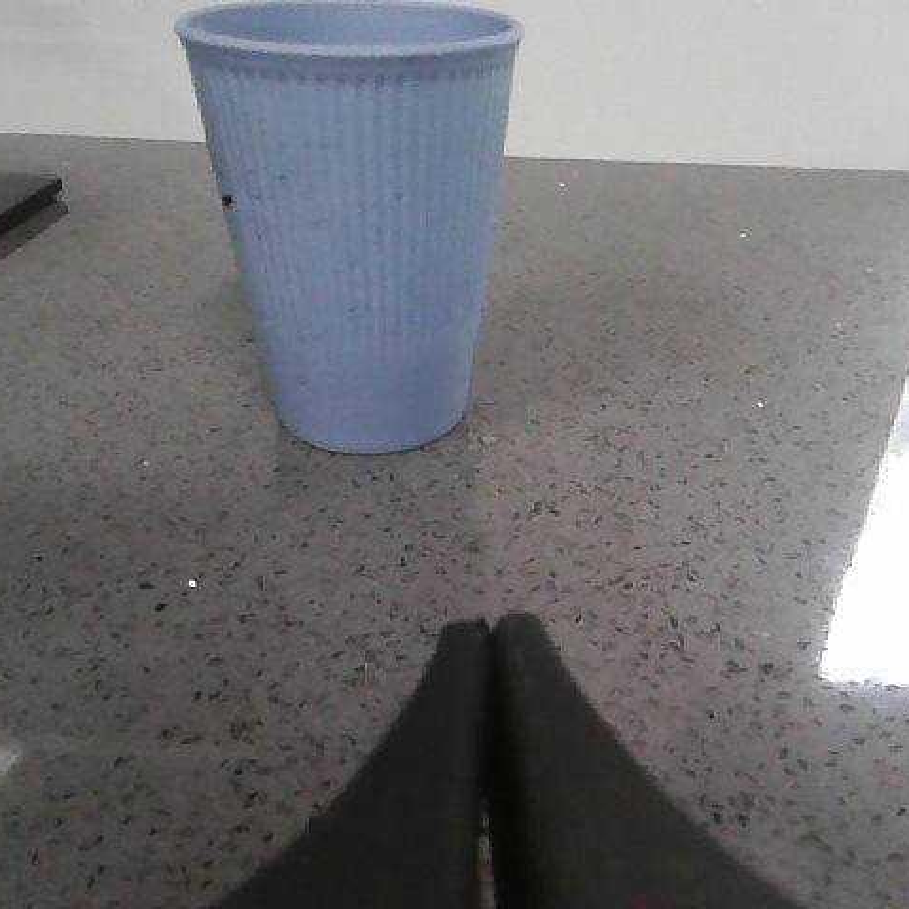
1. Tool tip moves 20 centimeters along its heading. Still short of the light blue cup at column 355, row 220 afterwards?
nope
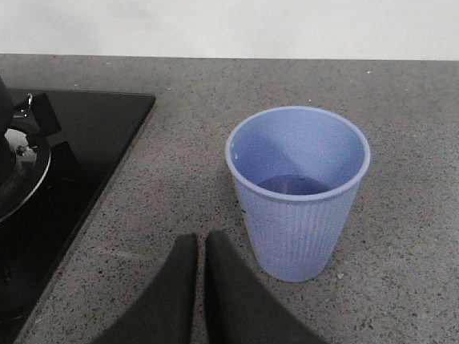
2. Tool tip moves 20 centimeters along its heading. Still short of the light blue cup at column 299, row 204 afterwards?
nope
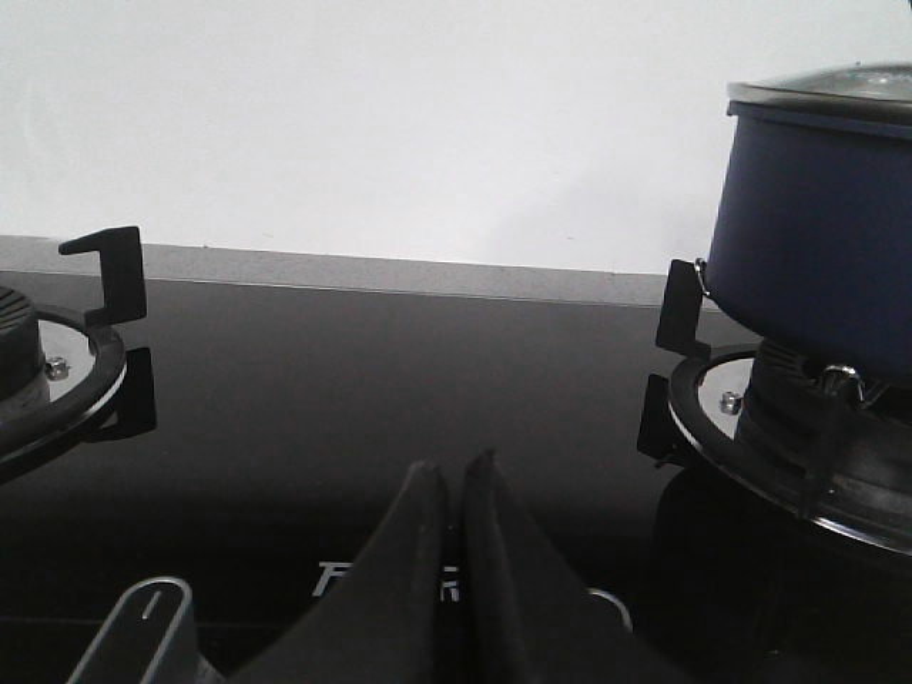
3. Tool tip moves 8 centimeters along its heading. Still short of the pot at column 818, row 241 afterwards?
yep
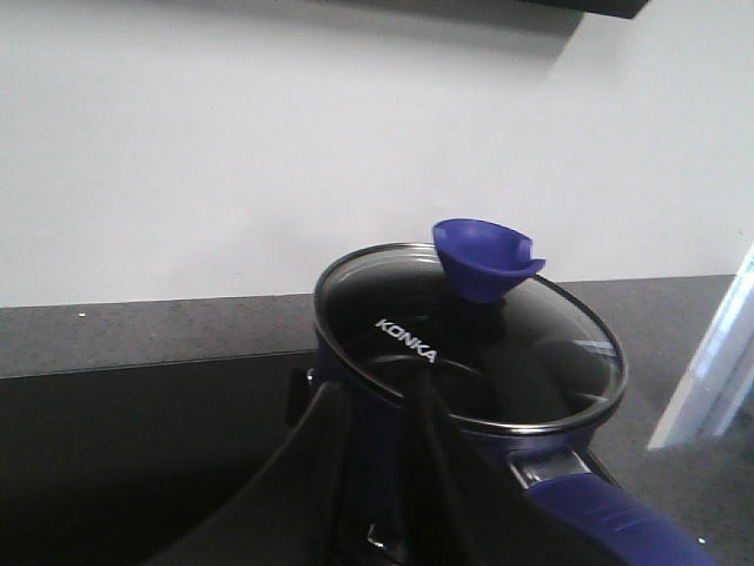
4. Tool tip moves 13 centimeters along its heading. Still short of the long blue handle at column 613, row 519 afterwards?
nope
